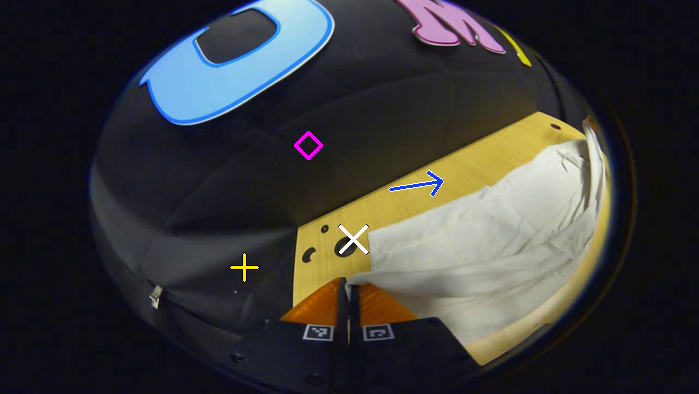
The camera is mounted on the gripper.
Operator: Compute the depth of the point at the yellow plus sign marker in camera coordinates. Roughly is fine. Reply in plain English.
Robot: Roughly 409 millimetres.
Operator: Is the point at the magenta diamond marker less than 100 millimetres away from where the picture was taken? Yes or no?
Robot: no
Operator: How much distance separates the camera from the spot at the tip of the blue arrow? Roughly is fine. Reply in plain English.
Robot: The spot at the tip of the blue arrow sits about 375 millimetres away.
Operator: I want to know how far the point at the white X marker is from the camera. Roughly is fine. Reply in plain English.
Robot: Roughly 362 millimetres from the viewpoint.
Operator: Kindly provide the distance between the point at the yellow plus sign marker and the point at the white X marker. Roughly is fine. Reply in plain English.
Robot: Somewhere around 346 millimetres.
